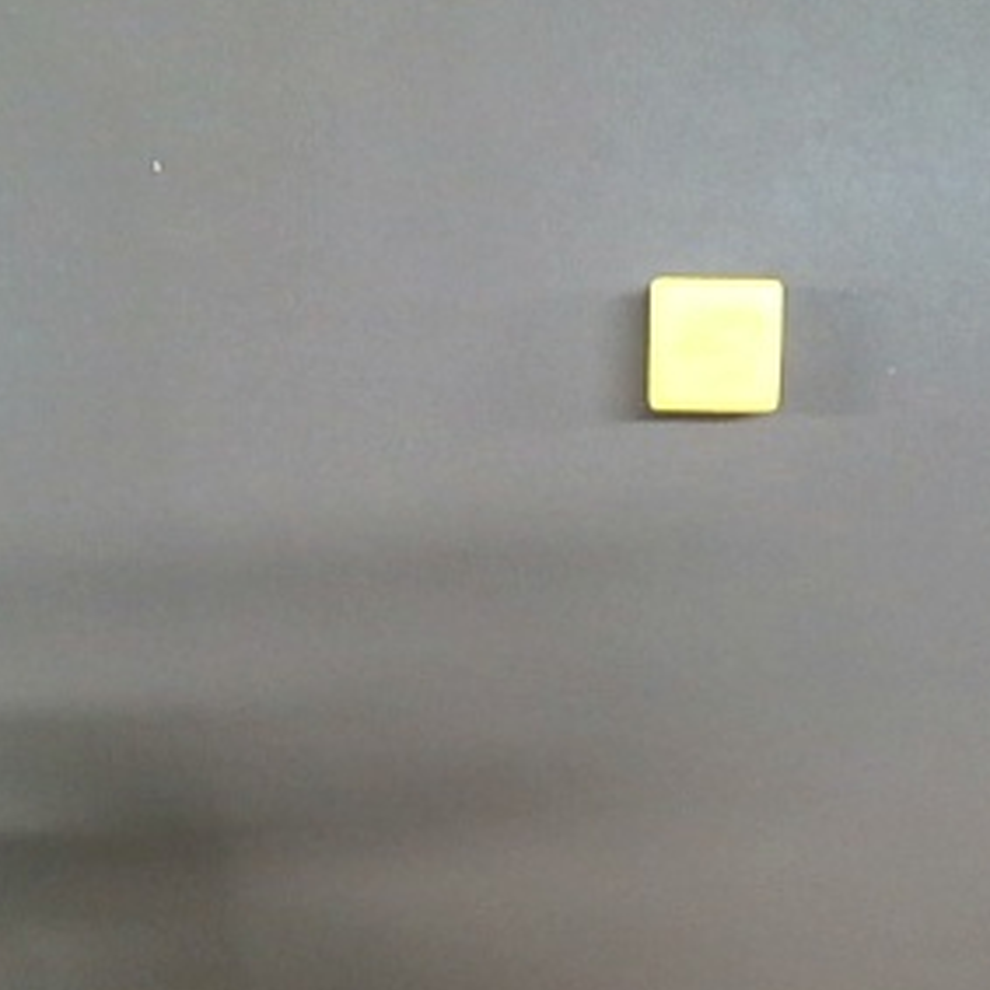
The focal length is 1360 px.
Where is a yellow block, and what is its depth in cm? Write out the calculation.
Location: (718, 327)
Edge pixels: (715, 278), (715, 414)
Apparent size = 414 - 278 = 136 px
Actual size ≈ 5.1 cm
Distance from the camera = focal length · actual size / apparent size = 1360 · 5.1 / 136 = 51.0 cm
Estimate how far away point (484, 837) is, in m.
0.619
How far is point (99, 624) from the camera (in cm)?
59.8
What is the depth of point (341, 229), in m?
0.557
